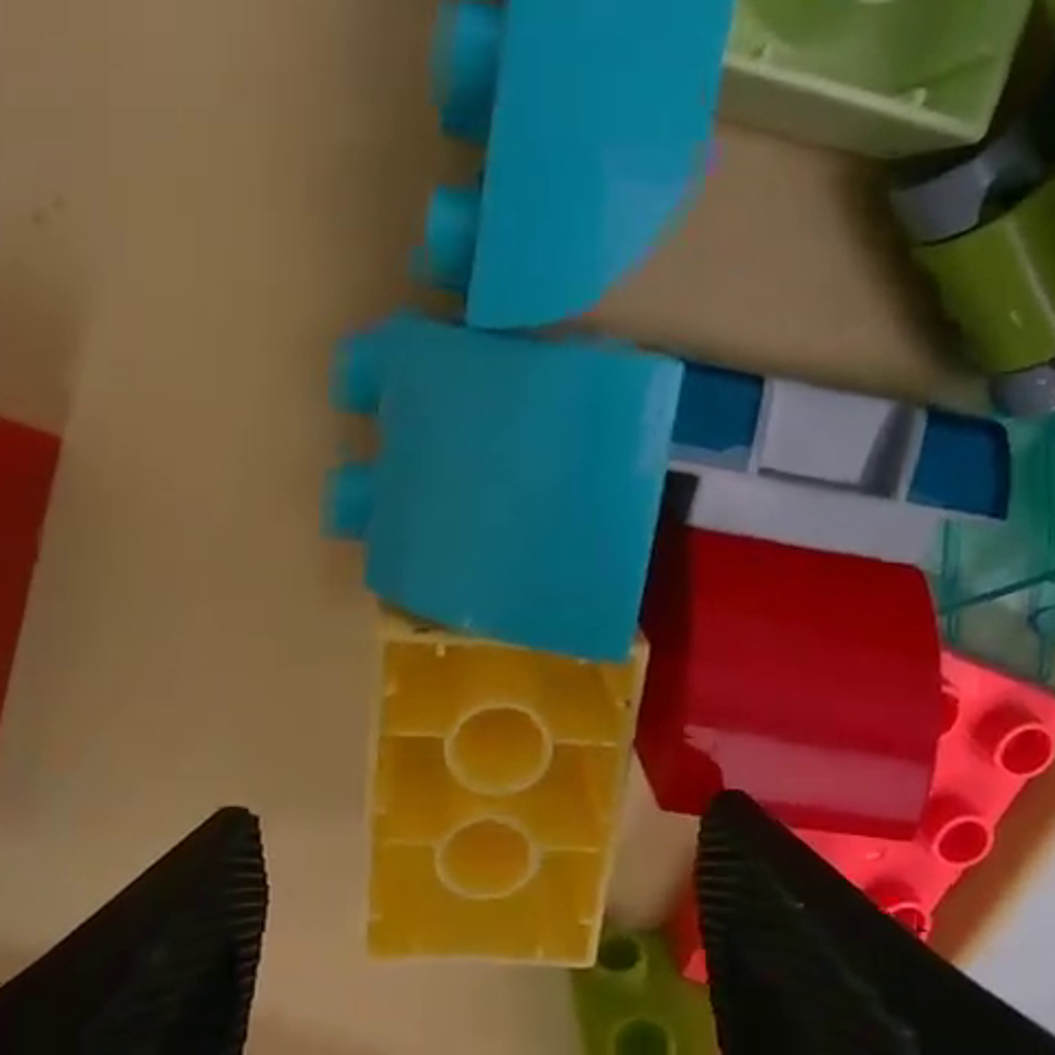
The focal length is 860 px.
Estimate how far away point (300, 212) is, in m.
0.110
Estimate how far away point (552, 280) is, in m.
0.083
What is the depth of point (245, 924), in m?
0.086
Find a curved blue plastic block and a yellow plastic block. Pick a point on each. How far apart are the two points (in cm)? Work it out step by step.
Curved blue plastic block: at (513, 484), depth ≈ 9.1 cm
Yellow plastic block: at (493, 827), depth ≈ 11.6 cm
Difference in the image plane ≈ 4.5 cm
Depth difference = 11.6 - 9.1 = 2.5 cm
Straight-line distance = sqrt(difference in the image plane^2 + depth difference^2) = sqrt(4.5^2 + 2.5^2) = 5.1 cm
